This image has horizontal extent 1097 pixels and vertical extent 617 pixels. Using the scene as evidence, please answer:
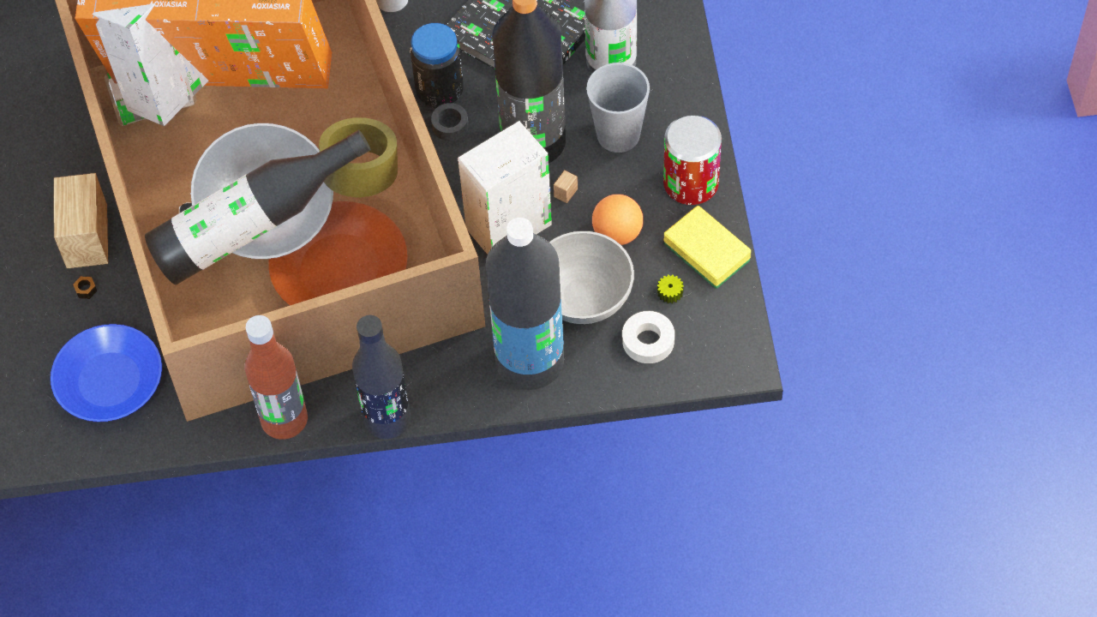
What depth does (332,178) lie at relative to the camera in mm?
2895

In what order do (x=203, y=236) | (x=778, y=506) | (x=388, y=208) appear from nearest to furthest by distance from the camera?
(x=203, y=236), (x=388, y=208), (x=778, y=506)

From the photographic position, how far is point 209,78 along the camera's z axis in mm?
3022

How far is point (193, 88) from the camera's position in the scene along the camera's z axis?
118.37 inches

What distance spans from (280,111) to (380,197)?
0.668 feet

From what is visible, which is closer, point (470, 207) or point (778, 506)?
point (470, 207)

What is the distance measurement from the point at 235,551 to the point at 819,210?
116.1cm

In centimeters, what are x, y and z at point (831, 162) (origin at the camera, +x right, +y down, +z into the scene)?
(49.8, -25.7, 398.6)

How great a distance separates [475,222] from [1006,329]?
121.6 centimetres

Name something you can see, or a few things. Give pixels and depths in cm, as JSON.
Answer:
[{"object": "can", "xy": [692, 159], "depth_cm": 292.8}]

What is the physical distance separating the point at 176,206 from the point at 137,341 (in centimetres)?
21.9

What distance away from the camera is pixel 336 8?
3.206 metres

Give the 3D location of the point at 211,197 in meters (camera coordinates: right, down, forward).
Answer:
(-0.424, -0.140, 2.854)

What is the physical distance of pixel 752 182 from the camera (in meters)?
3.970

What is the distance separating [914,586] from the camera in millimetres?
3570

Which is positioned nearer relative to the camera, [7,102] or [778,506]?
[7,102]

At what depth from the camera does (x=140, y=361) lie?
9.565 feet

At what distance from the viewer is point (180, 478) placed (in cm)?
370.8
